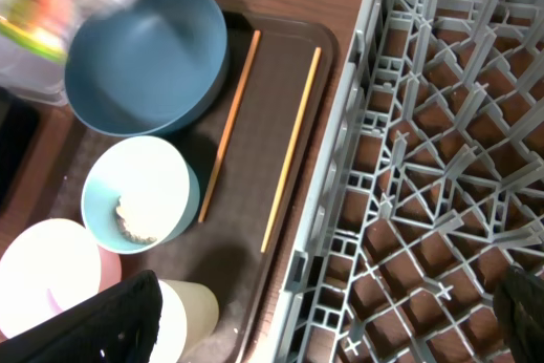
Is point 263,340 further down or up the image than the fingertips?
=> In the image, point 263,340 appears further down.
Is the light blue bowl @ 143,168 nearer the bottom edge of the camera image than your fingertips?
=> Nope.
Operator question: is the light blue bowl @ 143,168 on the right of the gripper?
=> Nope
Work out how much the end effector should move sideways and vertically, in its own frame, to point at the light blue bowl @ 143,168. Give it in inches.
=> Move 7.9 in to the left and 3.1 in down.
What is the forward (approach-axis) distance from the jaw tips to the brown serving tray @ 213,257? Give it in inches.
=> 8.6 in.
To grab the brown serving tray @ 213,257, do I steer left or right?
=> Left, as far as I can tell.
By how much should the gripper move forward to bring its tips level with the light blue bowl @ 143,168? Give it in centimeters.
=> It's 27.0 cm.
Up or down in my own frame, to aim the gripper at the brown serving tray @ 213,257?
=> Move the gripper down.
